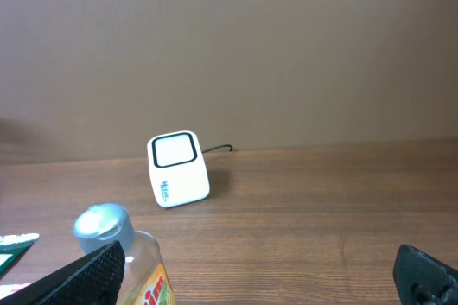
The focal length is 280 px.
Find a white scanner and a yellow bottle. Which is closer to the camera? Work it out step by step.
White scanner: at (178, 172), depth ≈ 45.0 cm
Yellow bottle: at (103, 225), depth ≈ 16.7 cm
Depths: 16.7 < 45.0
Answer: yellow bottle
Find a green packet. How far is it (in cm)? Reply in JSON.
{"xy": [5, 246], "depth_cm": 40.2}
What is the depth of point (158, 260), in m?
0.20
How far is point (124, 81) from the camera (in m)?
0.59
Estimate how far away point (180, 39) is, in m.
0.54
